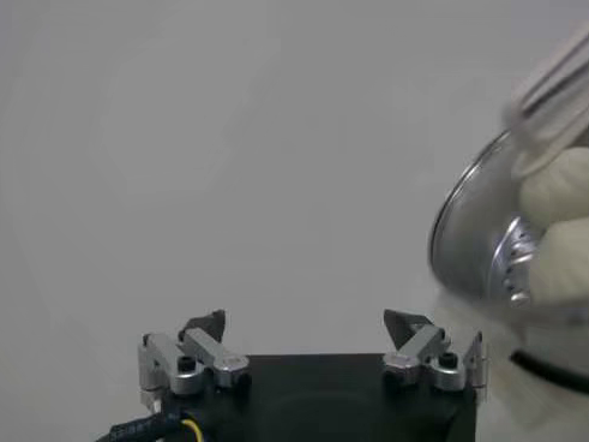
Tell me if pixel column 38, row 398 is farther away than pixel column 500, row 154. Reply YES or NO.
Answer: YES
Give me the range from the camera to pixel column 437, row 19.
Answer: Close to 54.2 cm.
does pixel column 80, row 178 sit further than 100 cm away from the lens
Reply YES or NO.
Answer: NO
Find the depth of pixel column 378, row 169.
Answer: About 57.0 cm.
